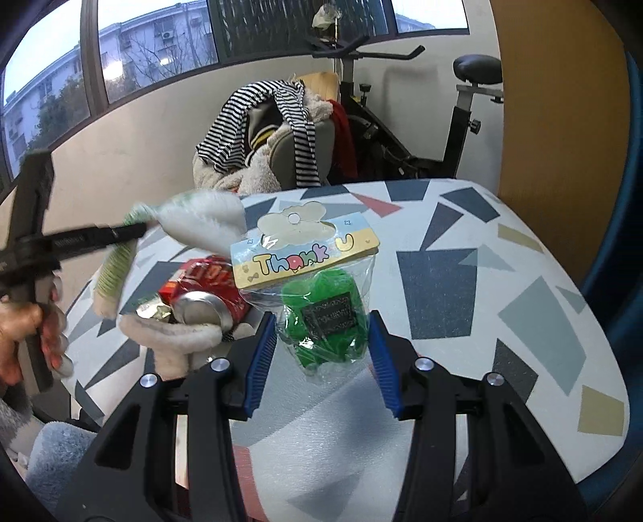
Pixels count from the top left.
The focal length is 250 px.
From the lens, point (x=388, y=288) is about twenty-seven centimetres away.
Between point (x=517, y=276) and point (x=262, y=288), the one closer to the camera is point (x=262, y=288).
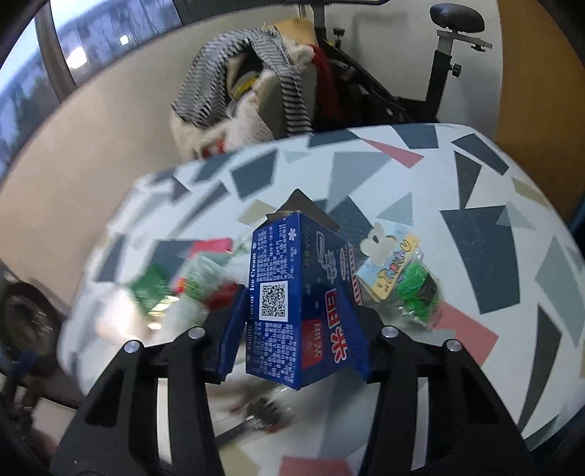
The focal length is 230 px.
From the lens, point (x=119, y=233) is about forty-two centimetres away.
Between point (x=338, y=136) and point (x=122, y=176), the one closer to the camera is point (x=338, y=136).
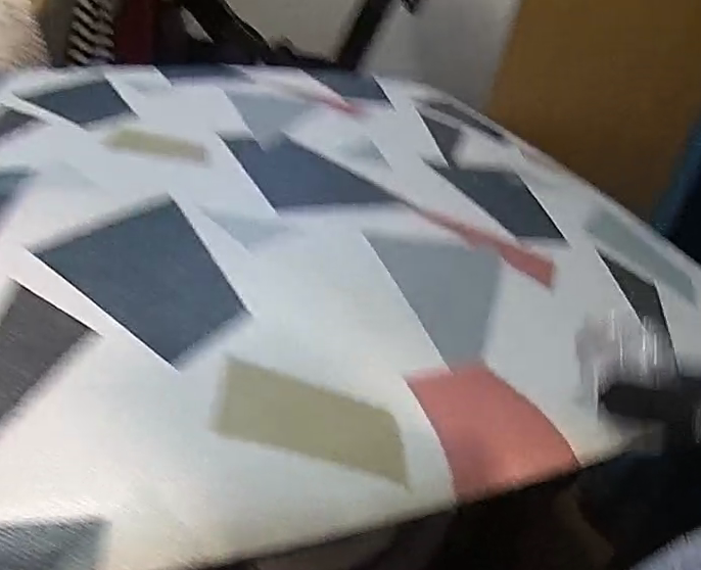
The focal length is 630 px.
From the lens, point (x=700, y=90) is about seventy-four centimetres away.
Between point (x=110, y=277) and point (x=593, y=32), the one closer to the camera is point (x=110, y=277).
